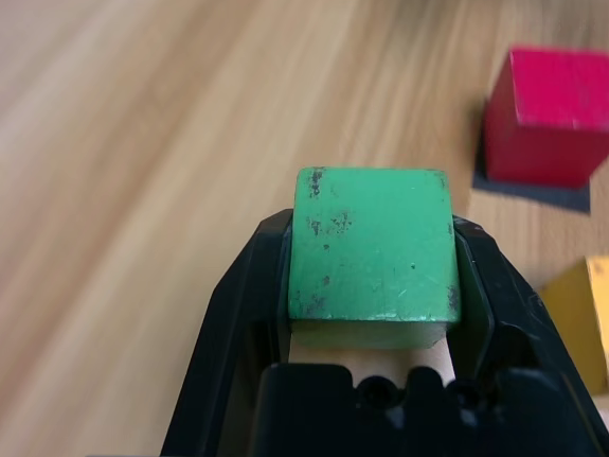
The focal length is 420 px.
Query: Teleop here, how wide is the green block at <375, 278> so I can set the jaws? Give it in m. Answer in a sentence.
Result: The estimated width of the green block at <375, 278> is 0.038 metres.
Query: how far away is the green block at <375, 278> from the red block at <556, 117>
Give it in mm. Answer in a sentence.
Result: From the red block at <556, 117> to the green block at <375, 278> it is 98 millimetres.
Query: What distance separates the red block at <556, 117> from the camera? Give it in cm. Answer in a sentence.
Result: Relative to the camera, the red block at <556, 117> sits at a depth of 14.6 centimetres.
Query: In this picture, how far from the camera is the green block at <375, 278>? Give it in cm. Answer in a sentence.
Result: In camera coordinates, the green block at <375, 278> has a depth of 9.5 centimetres.
